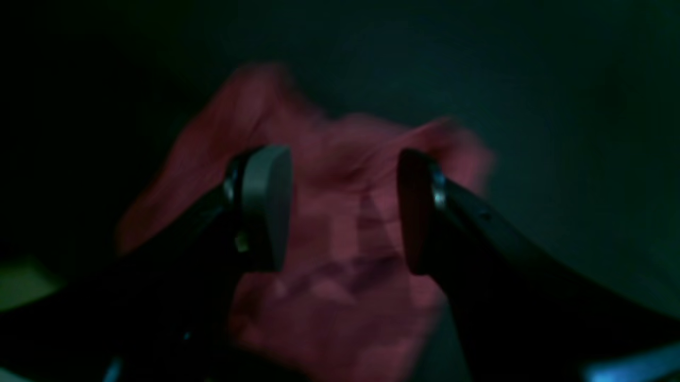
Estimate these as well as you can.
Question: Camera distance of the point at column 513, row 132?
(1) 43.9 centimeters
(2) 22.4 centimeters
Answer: (2)

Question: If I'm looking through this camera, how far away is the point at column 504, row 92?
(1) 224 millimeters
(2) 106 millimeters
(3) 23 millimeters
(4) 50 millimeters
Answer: (1)

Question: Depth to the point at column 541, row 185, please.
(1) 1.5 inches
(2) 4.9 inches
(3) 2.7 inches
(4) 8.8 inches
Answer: (4)

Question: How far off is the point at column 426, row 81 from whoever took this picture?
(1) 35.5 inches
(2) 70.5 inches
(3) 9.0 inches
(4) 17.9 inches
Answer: (3)

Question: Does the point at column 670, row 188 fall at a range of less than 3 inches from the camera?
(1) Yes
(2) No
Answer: (2)

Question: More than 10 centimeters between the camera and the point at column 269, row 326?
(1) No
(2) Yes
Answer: (2)

